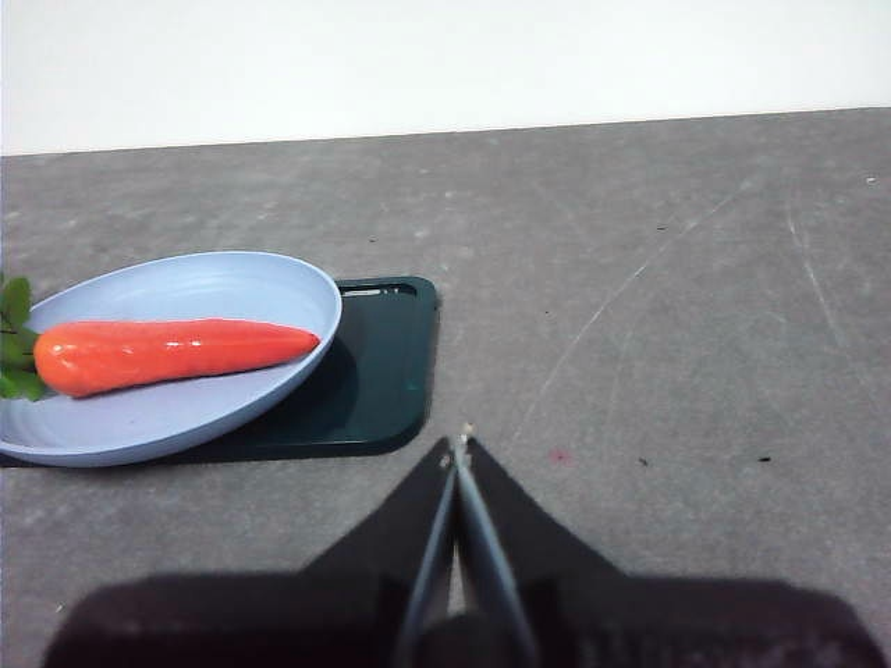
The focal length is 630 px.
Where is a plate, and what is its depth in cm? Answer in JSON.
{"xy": [153, 420], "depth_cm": 32.1}
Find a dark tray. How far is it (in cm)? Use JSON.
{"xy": [359, 404], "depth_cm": 32.5}
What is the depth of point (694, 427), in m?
0.299
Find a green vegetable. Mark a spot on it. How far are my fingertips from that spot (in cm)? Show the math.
Where the fingertips would meet: pixel (461, 482), depth ≈ 12.3 cm
Green vegetable: pixel (20, 382), depth ≈ 32.8 cm
Forward = object depth - fingertip depth = 32.8 - 12.3 = 20.5 cm
Right of the fingertips ≈ -22.8 cm
Down from the fingertips ≈ -0.4 cm
Straight-line distance = √(forward² + right² + down²) = √(20.5² + (-22.8)² + (-0.4)²) = 30.7 cm
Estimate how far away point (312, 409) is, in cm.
32.5
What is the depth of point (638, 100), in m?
0.703
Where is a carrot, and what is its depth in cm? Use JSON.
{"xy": [85, 358], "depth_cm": 31.9}
